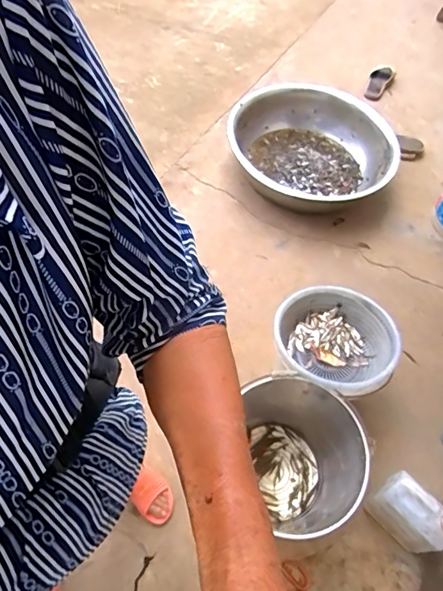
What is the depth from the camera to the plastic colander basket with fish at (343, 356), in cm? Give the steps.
Edges: (274, 341), (401, 341)
Physical size across the line of sight ~ 33.0 cm
Size in pixels = 401 - 274 = 127 px
Focal length ~ 430 px
Distance = focal length * physical size / size in pixels = 430 * 33.0 / 127 = 111.7 cm
